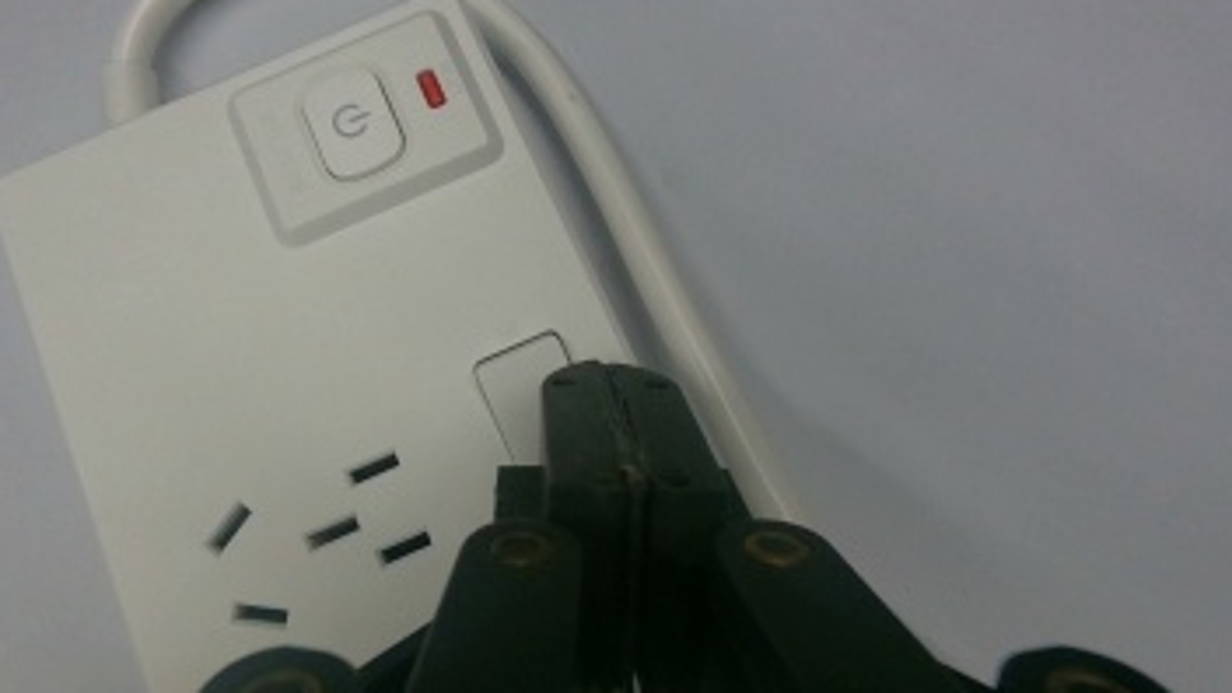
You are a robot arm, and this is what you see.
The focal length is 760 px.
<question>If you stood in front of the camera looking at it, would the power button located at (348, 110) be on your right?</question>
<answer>Yes.</answer>
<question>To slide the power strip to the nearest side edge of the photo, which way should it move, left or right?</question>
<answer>Left.</answer>
